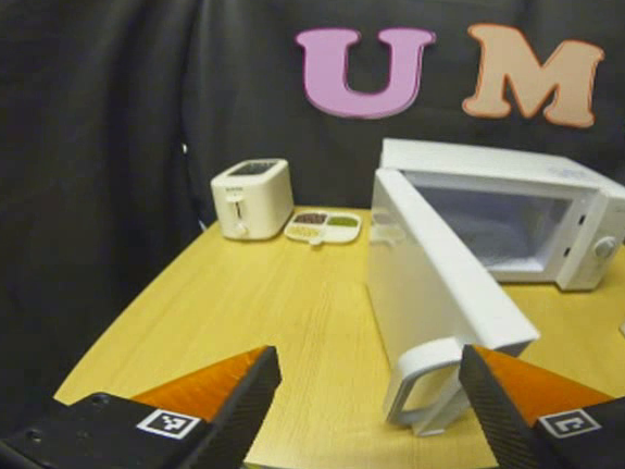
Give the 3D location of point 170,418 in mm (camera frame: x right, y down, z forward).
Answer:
(-43, 57, 79)

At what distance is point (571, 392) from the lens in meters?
0.079

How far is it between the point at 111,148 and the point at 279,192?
0.416m

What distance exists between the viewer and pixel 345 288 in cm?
56.1

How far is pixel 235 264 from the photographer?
2.102ft

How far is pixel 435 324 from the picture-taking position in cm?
23.5

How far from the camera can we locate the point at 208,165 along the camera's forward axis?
34.33 inches

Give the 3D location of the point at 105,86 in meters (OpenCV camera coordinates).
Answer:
(-0.470, -0.352, 0.595)

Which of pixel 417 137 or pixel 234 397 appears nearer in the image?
pixel 234 397

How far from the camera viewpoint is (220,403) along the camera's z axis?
98mm

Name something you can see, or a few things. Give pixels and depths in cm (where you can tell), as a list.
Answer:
- toaster (252,198): 65.7 cm
- door handle (421,390)

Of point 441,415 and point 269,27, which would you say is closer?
point 441,415

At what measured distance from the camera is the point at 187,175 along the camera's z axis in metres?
0.916

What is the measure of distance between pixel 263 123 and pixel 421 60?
0.414 m

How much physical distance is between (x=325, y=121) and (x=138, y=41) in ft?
1.709

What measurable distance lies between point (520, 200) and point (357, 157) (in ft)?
1.328

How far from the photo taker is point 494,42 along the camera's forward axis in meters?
0.576

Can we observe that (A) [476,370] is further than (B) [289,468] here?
No
